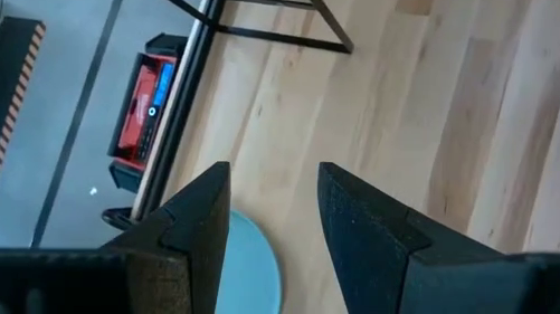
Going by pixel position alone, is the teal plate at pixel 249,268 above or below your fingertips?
below
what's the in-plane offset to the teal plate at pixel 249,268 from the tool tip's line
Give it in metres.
left 0.006 m, down 0.269 m
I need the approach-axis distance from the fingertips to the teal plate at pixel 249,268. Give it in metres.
0.252 m
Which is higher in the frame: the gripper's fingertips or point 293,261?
the gripper's fingertips
